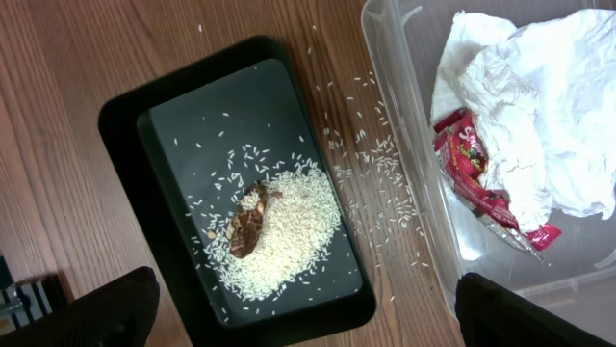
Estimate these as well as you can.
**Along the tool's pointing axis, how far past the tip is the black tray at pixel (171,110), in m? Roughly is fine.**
Roughly 0.24 m

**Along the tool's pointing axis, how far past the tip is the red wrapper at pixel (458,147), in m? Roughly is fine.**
Roughly 0.18 m

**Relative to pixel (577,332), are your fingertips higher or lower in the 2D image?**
Higher

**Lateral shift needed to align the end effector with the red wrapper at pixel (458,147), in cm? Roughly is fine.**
Right: 13 cm

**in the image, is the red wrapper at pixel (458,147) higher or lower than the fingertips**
Higher

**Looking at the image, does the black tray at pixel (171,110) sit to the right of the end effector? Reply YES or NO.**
NO

